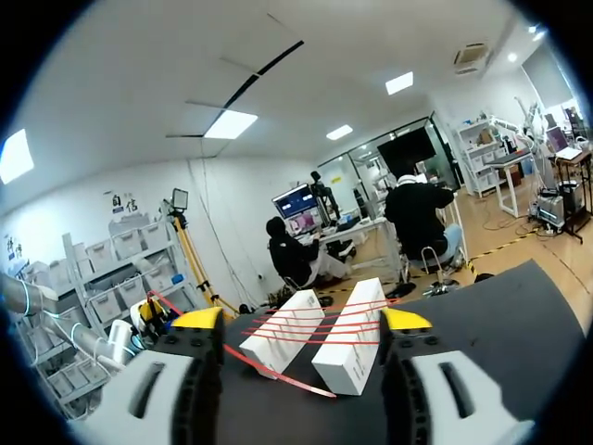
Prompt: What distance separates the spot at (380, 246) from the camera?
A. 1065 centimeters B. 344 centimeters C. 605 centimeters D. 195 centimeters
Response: B

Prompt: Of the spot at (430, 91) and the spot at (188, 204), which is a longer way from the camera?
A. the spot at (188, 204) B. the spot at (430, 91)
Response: B

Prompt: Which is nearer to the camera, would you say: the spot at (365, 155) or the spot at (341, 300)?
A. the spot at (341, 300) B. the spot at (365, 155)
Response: A

